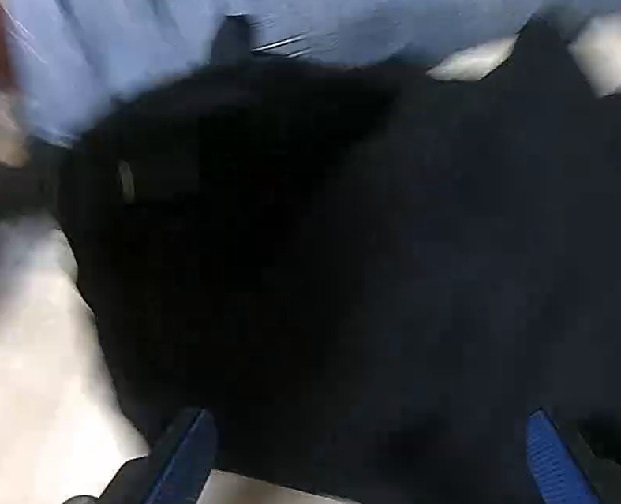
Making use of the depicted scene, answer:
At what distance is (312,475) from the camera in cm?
20.4

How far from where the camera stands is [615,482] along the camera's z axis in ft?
0.23

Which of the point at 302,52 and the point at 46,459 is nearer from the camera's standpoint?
the point at 46,459

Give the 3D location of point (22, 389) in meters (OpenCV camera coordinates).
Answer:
(-0.292, 0.129, 0.410)

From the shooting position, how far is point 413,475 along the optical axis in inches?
7.08

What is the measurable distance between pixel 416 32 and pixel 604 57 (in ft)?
0.56

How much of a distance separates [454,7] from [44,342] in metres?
0.51

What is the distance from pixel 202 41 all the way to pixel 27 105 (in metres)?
0.44

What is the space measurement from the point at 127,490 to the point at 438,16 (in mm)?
425

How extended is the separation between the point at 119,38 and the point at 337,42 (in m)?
0.32

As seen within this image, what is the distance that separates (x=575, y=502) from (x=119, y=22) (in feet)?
2.23

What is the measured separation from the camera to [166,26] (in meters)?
0.53

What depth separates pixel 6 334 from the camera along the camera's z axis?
49.6 centimetres

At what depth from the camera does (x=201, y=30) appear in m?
0.51

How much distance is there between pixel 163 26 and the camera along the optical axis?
1.754ft

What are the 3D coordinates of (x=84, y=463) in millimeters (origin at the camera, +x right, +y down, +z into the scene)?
(-169, 149, 303)

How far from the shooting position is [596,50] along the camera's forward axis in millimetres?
316

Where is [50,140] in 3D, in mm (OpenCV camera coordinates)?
(-458, -199, 750)

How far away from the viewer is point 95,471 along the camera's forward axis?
0.29 metres
